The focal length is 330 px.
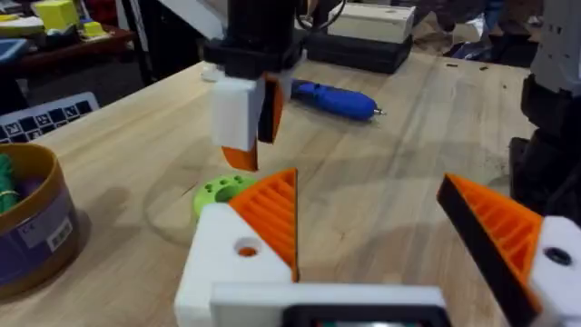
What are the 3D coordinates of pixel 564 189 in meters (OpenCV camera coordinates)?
(0.308, 0.025, 0.368)

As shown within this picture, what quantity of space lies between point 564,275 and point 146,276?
0.334 metres

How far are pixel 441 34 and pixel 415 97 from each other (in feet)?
2.993

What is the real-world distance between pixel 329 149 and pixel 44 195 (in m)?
0.365

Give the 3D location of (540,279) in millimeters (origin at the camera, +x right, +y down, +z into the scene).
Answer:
(97, 43, 127)

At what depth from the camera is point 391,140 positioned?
0.540 m

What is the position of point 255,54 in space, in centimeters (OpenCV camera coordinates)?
(-2.4, -8.4, 24.8)

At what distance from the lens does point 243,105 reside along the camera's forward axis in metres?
0.273

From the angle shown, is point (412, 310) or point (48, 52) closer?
point (412, 310)

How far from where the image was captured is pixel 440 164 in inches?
19.06

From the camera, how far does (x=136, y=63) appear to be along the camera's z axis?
360.2 cm

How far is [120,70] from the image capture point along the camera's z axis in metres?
3.431

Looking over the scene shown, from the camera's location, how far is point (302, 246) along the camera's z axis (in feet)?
1.200

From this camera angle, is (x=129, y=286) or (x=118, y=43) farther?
(x=118, y=43)

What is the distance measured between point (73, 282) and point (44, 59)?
1.287 meters

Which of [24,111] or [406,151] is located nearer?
[406,151]

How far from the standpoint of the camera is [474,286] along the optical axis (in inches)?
12.78

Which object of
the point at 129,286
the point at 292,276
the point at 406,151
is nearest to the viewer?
the point at 292,276

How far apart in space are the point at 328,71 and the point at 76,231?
24.49 inches

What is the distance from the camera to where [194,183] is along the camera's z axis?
1.493 ft

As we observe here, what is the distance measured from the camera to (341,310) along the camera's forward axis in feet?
0.319

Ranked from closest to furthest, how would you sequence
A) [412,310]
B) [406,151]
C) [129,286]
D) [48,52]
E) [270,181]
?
1. [412,310]
2. [270,181]
3. [129,286]
4. [406,151]
5. [48,52]

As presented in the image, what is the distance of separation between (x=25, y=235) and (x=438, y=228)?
41.9cm
